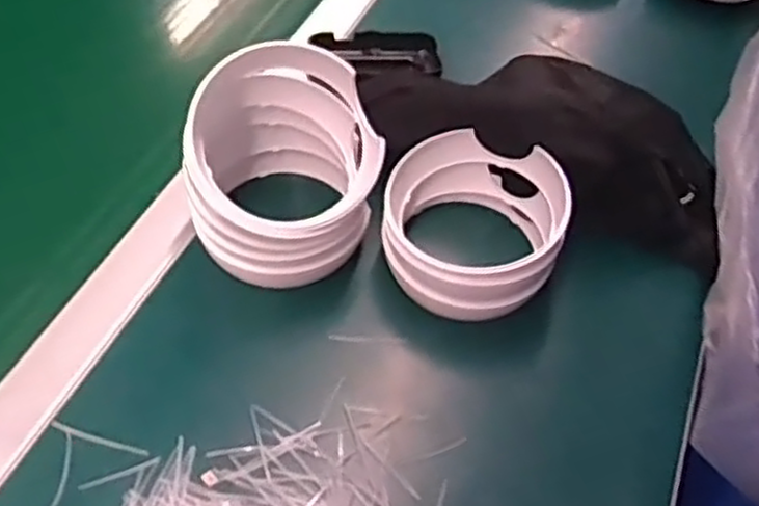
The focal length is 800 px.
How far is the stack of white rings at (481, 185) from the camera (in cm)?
54.0
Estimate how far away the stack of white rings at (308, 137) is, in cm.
51.9
